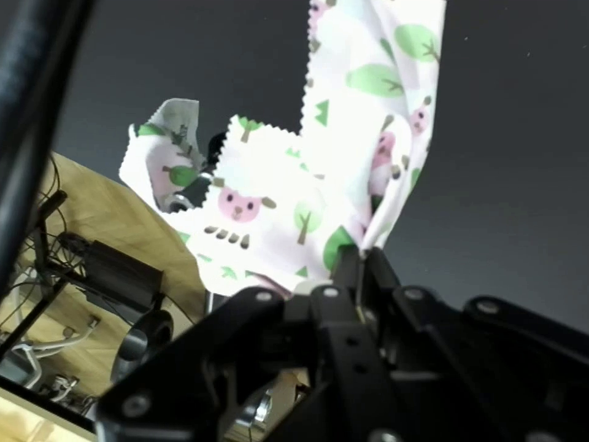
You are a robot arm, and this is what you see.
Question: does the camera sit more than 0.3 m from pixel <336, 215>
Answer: no

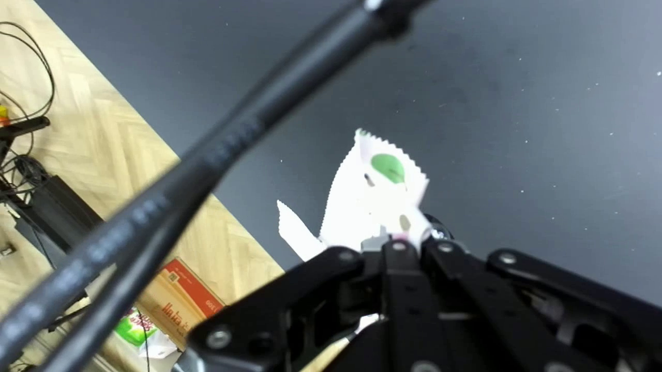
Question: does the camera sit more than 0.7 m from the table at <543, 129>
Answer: no

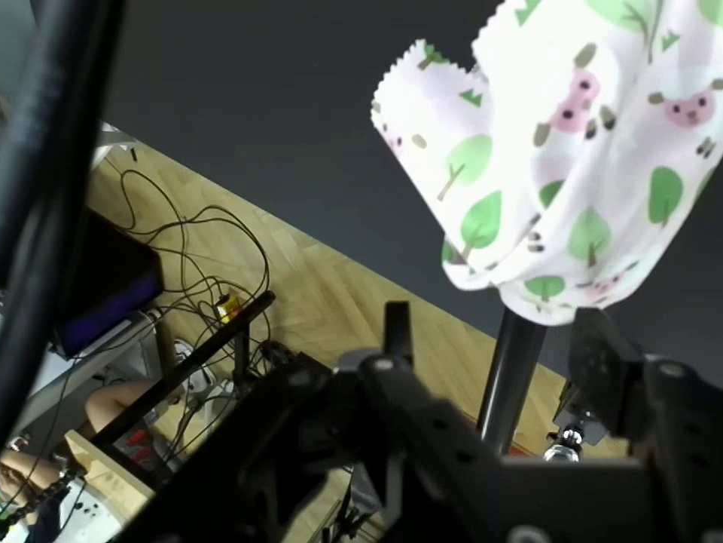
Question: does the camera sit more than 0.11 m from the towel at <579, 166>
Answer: yes

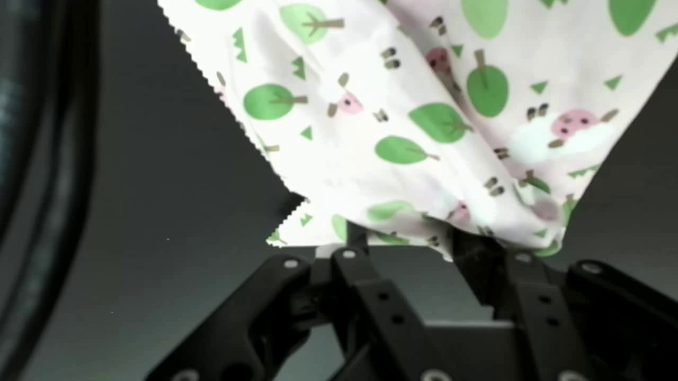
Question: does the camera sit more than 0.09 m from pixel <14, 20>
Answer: yes

